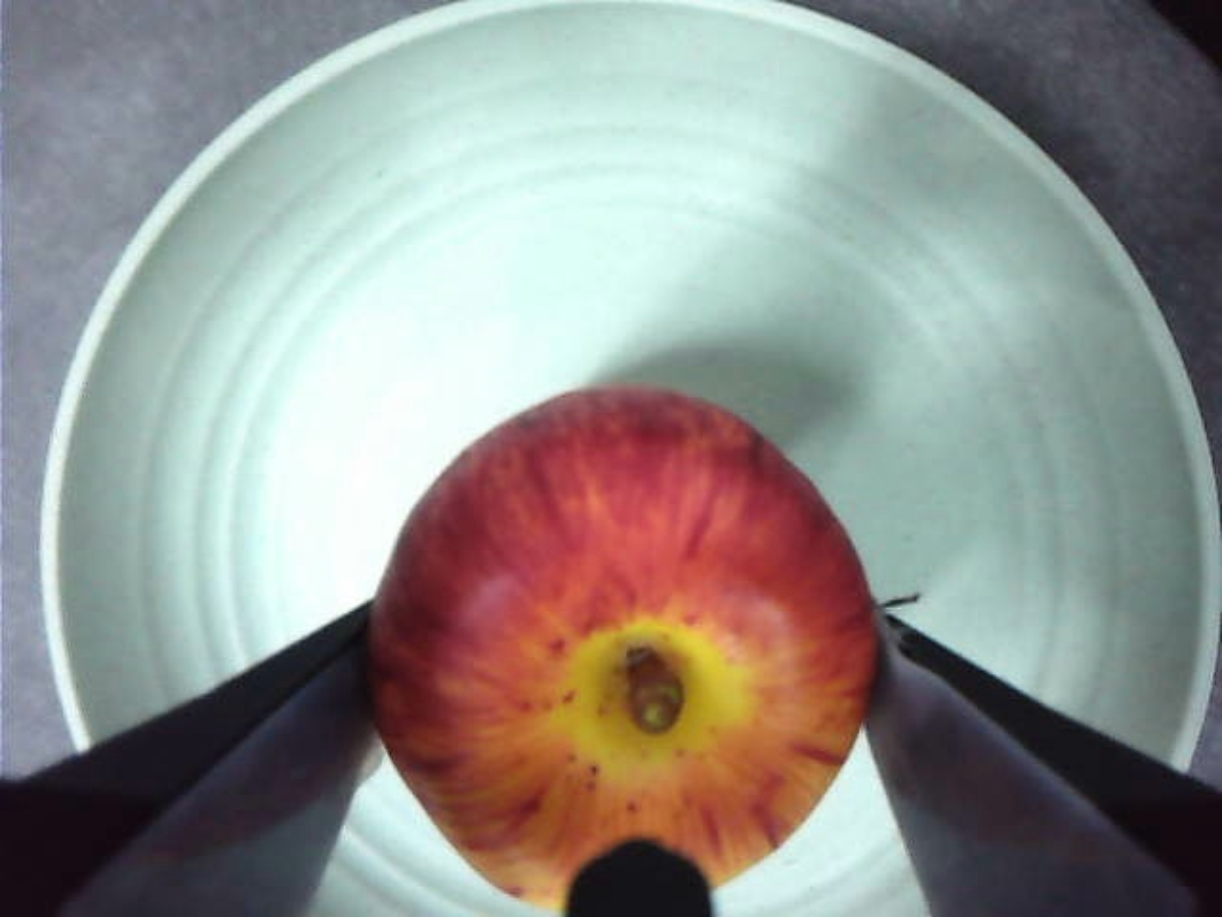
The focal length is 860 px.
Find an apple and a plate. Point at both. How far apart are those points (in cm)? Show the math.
Apple: pixel (625, 640), depth ≈ 10.2 cm
Plate: pixel (506, 205), depth ≈ 16.0 cm
Gap across the image ≈ 7.2 cm
Depth gap = 16.0 - 10.2 = 5.8 cm
Distance = sqrt(gap across the image^2 + depth gap^2) = sqrt(7.2^2 + 5.8^2) = 9.2 cm
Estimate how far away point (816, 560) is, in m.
0.11
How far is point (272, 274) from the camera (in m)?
0.15
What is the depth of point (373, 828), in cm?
17.1
